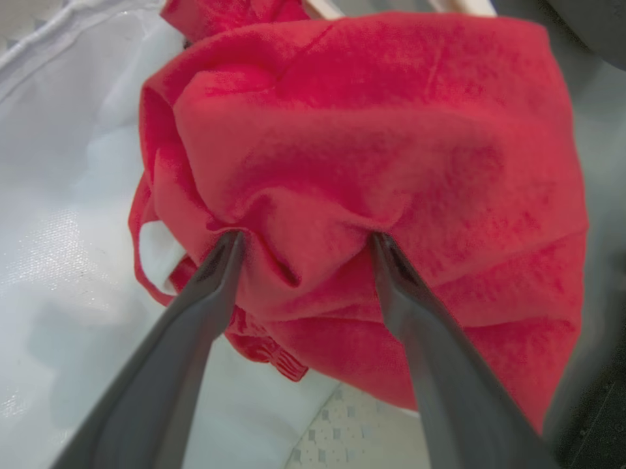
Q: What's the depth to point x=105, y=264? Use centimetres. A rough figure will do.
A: 17 cm
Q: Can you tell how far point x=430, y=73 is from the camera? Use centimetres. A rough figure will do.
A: 9 cm
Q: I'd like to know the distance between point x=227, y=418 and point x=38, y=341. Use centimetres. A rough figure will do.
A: 11 cm
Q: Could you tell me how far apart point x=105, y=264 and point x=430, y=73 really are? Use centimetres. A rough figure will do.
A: 18 cm
